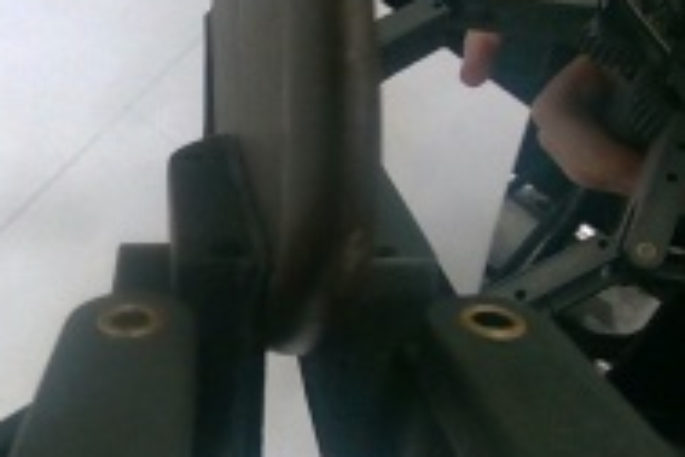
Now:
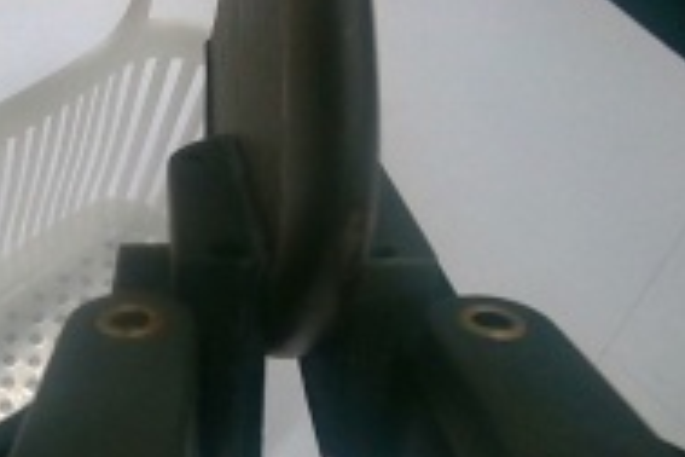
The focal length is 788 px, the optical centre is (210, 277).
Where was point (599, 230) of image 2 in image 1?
[129, 16]
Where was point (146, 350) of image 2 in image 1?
on the gripper
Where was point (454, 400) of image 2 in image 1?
on the gripper
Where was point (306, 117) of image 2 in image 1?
on the gripper
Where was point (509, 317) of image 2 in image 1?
on the gripper
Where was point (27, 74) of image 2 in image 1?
out of view
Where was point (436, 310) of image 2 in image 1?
on the gripper
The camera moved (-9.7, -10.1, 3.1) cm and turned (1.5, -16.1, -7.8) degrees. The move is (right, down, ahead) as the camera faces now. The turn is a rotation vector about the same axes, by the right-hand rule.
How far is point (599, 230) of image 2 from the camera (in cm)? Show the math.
In image 1: (129, 16)
Lens distortion: small
With the camera's turn undone = (129, 16) rotated by (-1.5, 16.1, 7.8) degrees = (387, 41)
Parallax in x = 387 - 599 = -212 px
Pixels from centre = 387 - 210 = 177 px
Depth = (focal length * move right - pixels from centre * move ahead) / parallax = (788 * (-9.7) - 177 * 3.1) / (-212) = (-7643.6 - 548.7) / (-212) = -8192.3 / (-212) = 38.6 cm
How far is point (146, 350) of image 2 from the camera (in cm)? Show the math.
In image 1: it moves with the camera, so can't triangulate
Depth by eye: about 7.8 cm
